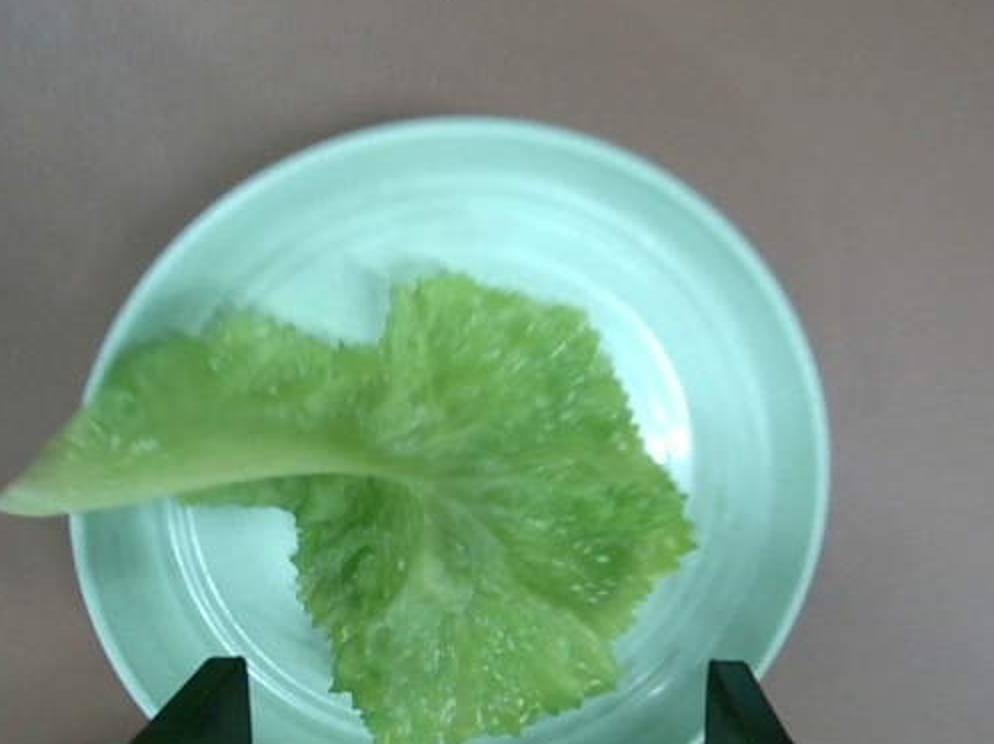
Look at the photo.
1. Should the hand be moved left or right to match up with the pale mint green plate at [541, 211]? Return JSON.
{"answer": "right"}
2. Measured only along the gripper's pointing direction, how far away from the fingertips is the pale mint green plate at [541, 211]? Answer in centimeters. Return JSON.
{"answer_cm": 4.9}
